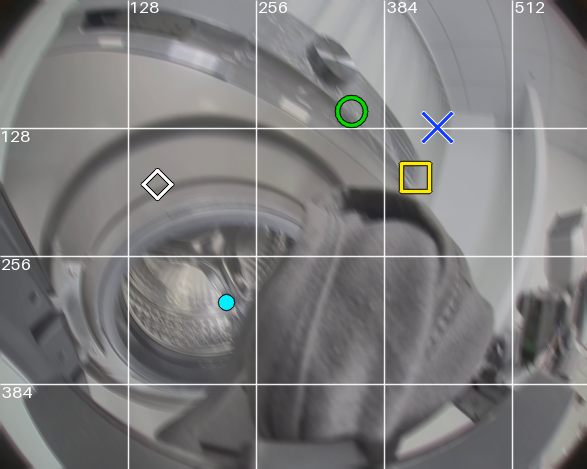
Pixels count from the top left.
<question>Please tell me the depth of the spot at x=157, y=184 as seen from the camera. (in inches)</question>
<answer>4.7 inches</answer>
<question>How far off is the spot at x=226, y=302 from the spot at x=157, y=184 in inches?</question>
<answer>19.5 inches</answer>
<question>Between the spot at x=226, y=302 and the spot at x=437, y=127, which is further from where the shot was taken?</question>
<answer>the spot at x=437, y=127</answer>
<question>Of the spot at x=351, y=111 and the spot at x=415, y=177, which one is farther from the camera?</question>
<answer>the spot at x=415, y=177</answer>
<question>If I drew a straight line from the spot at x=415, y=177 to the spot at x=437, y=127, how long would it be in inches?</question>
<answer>86.9 inches</answer>
